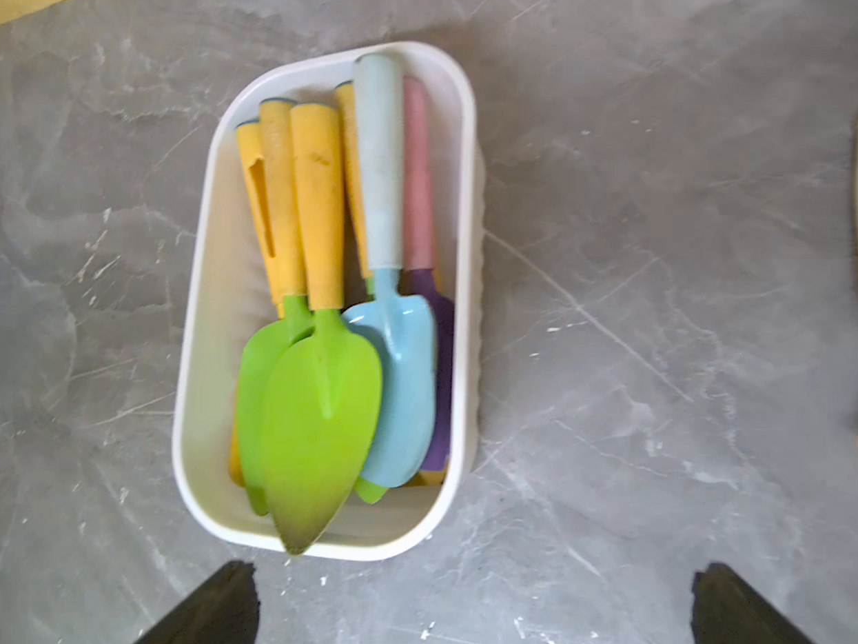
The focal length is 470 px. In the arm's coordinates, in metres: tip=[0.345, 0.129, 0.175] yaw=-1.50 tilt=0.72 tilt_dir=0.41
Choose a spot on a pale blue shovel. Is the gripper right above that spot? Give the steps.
Pale blue shovel: pixel (394, 321)
Going straight down, the gripper lands at: (555, 489)
Gap right in the image ≈ -0.074 m
Gap up in the image ≈ 0.079 m
Image right, in the arm's axes = (cos(yaw), sin(yaw)) = (cos(-1.50), sin(-1.50)) = (0.071, -0.997)
Image up, in the arm's axes = (-sin(yaw), cos(yaw)) = (0.997, 0.071)
Move = gap right · image right + gap up · image up = -0.074 · (0.071, -0.997) + 0.079 · (0.997, 0.071) = (0.074, 0.079) m
Goal = tip + move = (0.345, 0.129) + (0.074, 0.079) = (0.419, 0.208) m
Length of the move = √(0.074² + 0.079²) = 0.108 m
Lined up (within 0.02 m)? 0.108 ≥ 0.02, so no
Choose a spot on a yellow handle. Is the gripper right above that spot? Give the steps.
Yellow handle: pixel (316, 125)
Going straight down, the gripper lands at: (555, 489)
Gap right in the image ≈ -0.109 m
Gap up in the image ≈ 0.173 m
Image right, in the arm's axes = (cos(yaw), sin(yaw)) = (cos(-1.50), sin(-1.50)) = (0.071, -0.997)
Image up, in the arm's axes = (-sin(yaw), cos(yaw)) = (0.997, 0.071)
Move = gap right · image right + gap up · image up = -0.109 · (0.071, -0.997) + 0.173 · (0.997, 0.071) = (0.165, 0.121) m
Goal = tip + move = (0.345, 0.129) + (0.165, 0.121) = (0.510, 0.250) m
Length of the move = √(0.165² + 0.121²) = 0.205 m
Lined up (within 0.02 m)? 0.205 ≥ 0.02, so no
